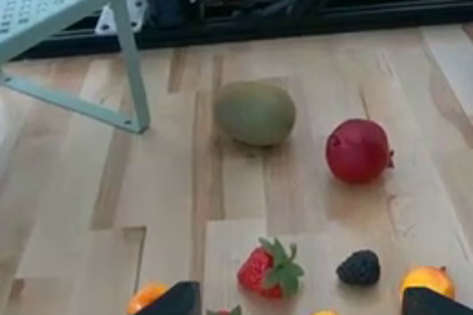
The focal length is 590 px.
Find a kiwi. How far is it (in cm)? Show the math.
Pixel: (253, 102)
Opposite edges: (215, 114), (295, 114)
Apparent size = 295 - 215 = 80 px
Actual size: about 6.5 cm
Depth = focal length * actual size / apparent size = 590 * 6.5 / 80 = 47.9 cm
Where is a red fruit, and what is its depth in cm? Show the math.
Pixel: (359, 155)
Opposite edges: (347, 120), (367, 181)
Apparent size = sqrt((367 - 347)^2 + (181 - 120)^2) = 64 px
Actual size: about 4.6 cm
Depth = focal length * actual size / apparent size = 590 * 4.6 / 64 = 42.4 cm
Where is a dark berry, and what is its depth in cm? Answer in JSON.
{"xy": [359, 272], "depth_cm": 36.4}
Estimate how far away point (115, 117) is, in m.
0.535
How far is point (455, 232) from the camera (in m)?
0.402
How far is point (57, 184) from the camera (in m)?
0.475
